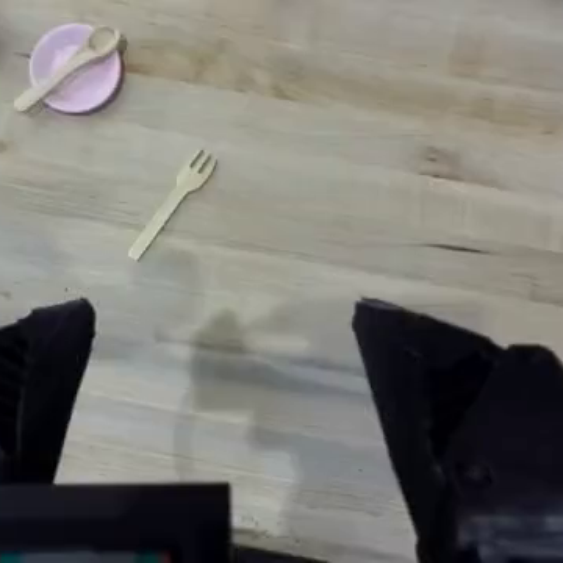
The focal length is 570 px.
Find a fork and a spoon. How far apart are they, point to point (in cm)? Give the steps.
Fork: pixel (194, 172), depth: about 49.0 cm
Spoon: pixel (100, 44), depth: about 49.7 cm
Gap in the image plane: about 13.9 cm
Depth gap = 49.7 - 49.0 = 0.7 cm
Total distance = sqrt(gap in the image plane^2 + depth gap^2) = sqrt(13.9^2 + 0.7^2) = 13.9 cm
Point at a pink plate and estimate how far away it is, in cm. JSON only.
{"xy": [86, 91], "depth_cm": 49.7}
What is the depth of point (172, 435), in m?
0.479
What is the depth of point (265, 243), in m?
0.489
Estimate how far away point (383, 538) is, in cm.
46.9
